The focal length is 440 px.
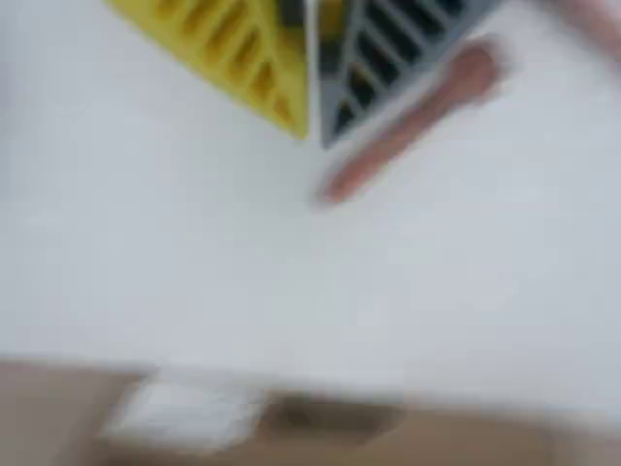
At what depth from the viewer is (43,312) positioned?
275 millimetres

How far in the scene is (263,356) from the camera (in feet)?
0.878

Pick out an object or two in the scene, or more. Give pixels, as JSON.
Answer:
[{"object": "bolt", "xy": [408, 131]}]

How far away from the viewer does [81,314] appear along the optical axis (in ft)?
0.901
